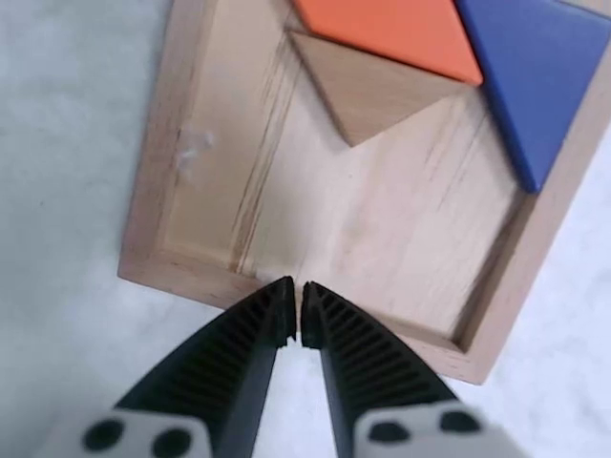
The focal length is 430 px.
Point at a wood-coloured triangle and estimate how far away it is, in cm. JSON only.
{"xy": [368, 95], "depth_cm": 12.8}
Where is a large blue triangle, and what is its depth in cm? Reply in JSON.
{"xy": [535, 67], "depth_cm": 12.1}
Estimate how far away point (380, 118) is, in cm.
13.0
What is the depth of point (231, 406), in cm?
8.2
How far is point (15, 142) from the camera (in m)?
0.141
